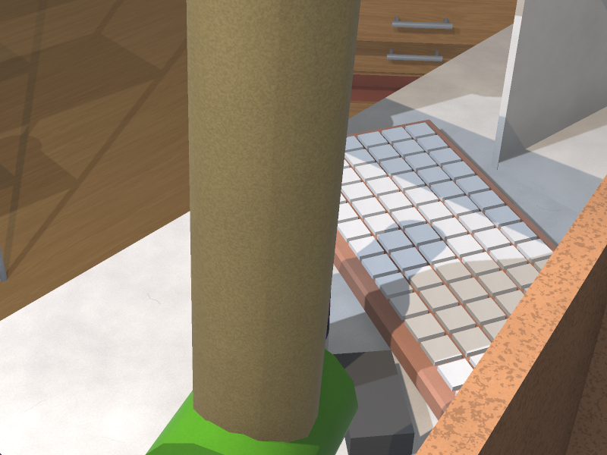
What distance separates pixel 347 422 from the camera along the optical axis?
0.336m

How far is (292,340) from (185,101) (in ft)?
6.117

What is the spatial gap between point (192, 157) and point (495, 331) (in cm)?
29.7

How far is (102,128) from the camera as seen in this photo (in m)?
1.990

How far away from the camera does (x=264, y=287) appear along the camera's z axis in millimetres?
259

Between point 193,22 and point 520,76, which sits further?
point 520,76

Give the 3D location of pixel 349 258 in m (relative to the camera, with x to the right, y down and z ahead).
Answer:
(0.027, 0.019, 0.557)

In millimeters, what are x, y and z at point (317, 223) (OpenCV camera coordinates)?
(4, -1, 254)

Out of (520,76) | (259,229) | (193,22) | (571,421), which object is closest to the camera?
(193,22)

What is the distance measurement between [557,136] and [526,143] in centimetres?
3.2

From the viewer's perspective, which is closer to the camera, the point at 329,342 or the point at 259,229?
the point at 259,229

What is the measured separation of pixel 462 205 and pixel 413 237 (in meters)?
0.049

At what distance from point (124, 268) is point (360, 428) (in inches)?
7.71

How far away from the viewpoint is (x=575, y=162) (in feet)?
2.182

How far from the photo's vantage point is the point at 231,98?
0.225 meters

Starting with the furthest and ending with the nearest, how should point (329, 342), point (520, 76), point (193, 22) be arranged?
point (520, 76) → point (329, 342) → point (193, 22)

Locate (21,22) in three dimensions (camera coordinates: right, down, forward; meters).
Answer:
(-0.732, -0.533, 2.423)

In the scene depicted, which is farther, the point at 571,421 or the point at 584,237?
the point at 571,421

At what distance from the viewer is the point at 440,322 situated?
512 mm

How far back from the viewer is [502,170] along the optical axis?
663 mm

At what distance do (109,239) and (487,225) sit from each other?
1186 mm

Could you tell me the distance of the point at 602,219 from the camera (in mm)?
237

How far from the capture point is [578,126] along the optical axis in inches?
27.85
